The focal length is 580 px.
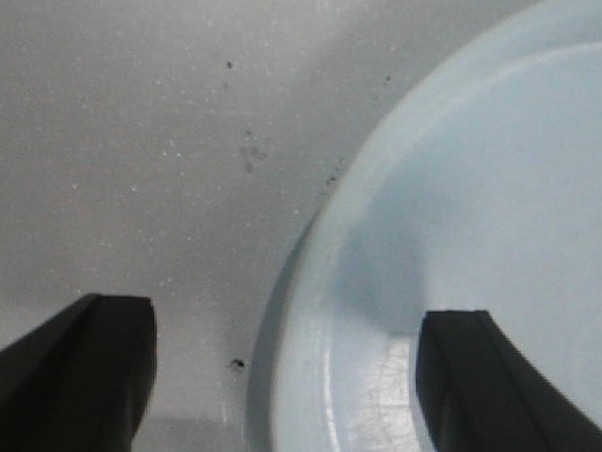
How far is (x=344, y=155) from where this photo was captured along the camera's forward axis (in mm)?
140

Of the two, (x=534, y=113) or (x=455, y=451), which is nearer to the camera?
(x=455, y=451)

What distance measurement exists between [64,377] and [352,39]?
0.096 meters

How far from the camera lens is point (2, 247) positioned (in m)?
0.132

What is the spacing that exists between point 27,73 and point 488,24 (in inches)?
4.25

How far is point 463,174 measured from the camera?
0.144 m

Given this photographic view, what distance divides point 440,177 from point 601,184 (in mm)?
43

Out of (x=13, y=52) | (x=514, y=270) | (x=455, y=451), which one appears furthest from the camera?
(x=514, y=270)

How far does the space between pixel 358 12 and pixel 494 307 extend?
0.266 ft

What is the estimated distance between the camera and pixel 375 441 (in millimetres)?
147

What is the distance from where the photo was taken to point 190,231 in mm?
138

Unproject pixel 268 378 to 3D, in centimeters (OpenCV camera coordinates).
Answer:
(-0.8, 3.8, 14.5)

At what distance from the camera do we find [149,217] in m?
0.136

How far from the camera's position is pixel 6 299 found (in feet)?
0.438

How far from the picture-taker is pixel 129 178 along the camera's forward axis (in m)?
0.134

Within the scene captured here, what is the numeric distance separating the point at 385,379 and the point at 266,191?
5.6cm

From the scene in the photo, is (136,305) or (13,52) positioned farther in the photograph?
(13,52)

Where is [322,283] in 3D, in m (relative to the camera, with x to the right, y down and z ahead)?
(0.005, 0.014, 0.142)

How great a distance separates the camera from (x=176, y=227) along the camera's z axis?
0.137m

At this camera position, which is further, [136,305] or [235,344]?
[235,344]

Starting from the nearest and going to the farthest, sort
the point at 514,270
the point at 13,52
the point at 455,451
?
the point at 455,451 < the point at 13,52 < the point at 514,270

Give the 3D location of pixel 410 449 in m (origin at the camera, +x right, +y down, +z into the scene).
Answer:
(0.028, 0.056, 0.149)

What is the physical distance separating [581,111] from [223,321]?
0.103 meters
